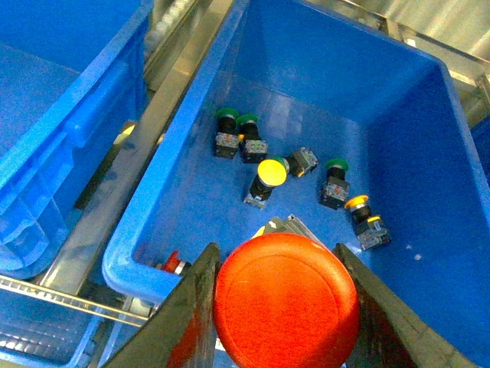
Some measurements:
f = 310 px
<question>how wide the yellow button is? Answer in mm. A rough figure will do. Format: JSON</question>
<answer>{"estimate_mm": 42}</answer>
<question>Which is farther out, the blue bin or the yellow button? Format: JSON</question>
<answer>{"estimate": "yellow button"}</answer>
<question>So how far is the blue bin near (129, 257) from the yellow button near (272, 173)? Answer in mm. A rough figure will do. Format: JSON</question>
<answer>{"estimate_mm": 251}</answer>
